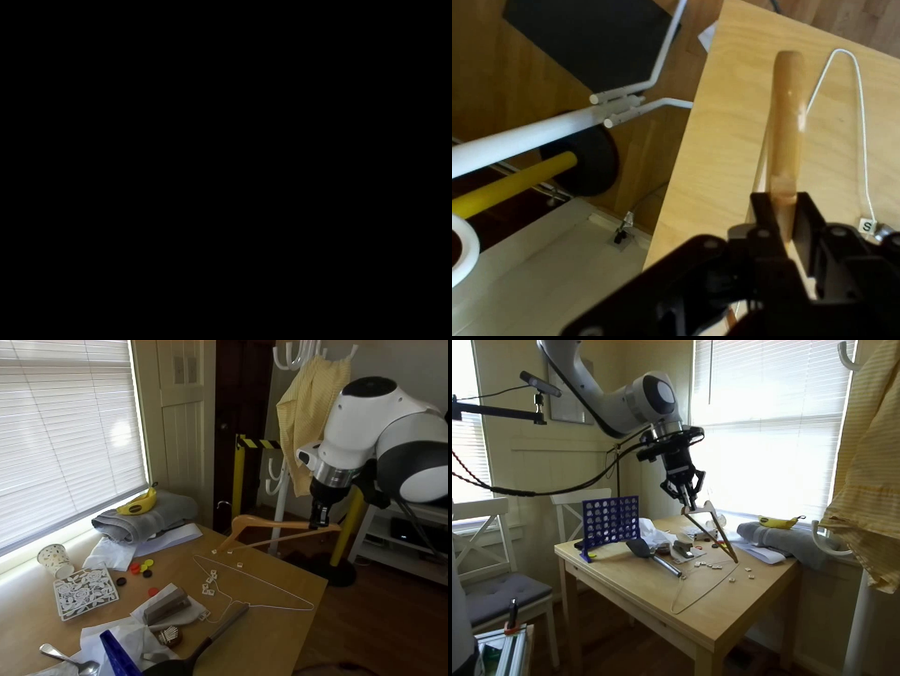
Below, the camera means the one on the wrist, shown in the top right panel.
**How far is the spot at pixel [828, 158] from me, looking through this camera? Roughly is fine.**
Depth: 43 cm.

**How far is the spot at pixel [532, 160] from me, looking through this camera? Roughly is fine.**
Depth: 166 cm.

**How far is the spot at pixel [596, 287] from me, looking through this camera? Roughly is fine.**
Depth: 127 cm.

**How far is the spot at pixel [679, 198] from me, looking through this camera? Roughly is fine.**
Depth: 53 cm.

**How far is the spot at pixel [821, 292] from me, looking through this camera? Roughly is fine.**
Depth: 12 cm.

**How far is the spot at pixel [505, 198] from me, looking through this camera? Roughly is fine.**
Depth: 123 cm.

